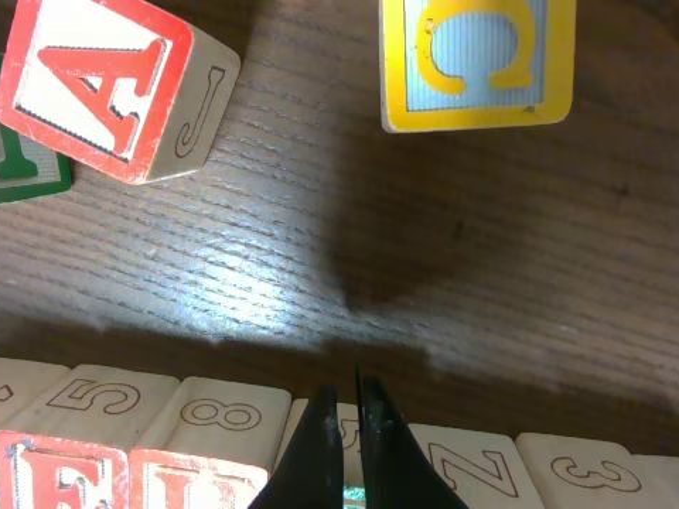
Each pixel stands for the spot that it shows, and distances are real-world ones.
pixel (256, 55) ↔ pixel (637, 143) distance	0.088 m
measured depth of pixel (48, 273)	0.120 m
camera range to pixel (256, 55)	0.103 m
pixel (451, 357) depth	0.118 m
pixel (234, 334) distance from pixel (48, 273)	0.051 m
